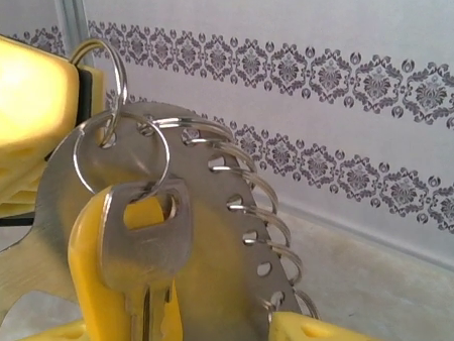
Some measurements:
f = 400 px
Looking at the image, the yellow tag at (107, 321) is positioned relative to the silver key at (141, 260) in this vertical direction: down.
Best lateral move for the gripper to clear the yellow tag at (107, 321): right.
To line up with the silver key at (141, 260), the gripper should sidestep left.
